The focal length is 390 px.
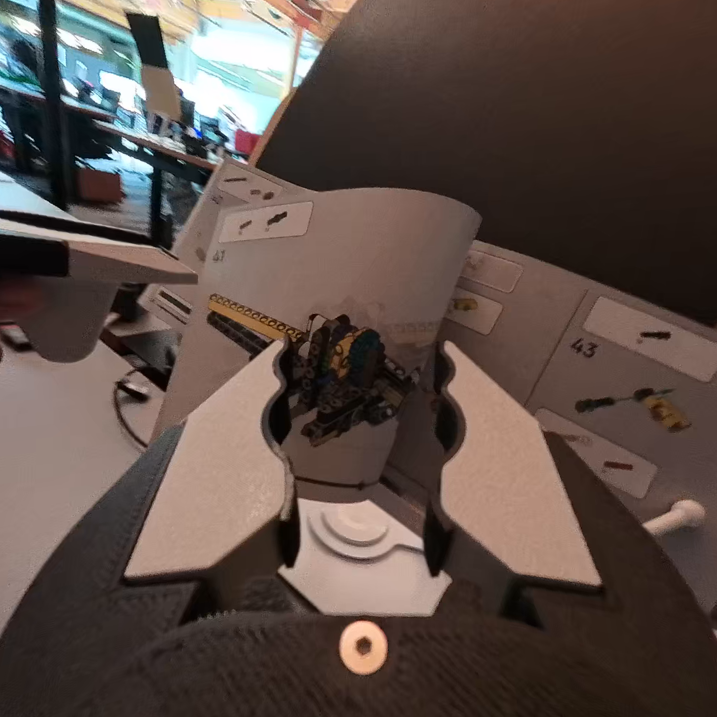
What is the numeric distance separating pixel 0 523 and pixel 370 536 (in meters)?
0.267

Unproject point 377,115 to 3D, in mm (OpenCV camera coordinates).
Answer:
(12, -155, 260)

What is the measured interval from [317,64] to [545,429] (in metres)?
0.297

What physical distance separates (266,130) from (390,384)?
24.7 centimetres

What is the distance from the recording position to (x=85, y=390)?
42.0 centimetres

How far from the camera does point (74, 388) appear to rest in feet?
1.371

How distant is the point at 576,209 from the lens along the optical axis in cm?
19.5

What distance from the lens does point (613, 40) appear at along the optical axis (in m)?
0.214

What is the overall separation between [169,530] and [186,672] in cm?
2.6

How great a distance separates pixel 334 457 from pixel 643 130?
21.4cm

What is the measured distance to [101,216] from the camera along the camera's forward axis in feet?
11.746

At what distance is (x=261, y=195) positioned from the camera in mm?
283

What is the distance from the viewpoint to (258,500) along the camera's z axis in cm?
7.3

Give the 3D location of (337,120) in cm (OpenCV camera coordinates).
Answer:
(-1.5, -15.9, 27.4)

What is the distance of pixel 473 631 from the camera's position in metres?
0.050

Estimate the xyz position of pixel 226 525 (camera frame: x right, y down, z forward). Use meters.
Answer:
(-0.023, 0.030, 0.068)

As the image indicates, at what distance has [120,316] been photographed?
0.564 metres
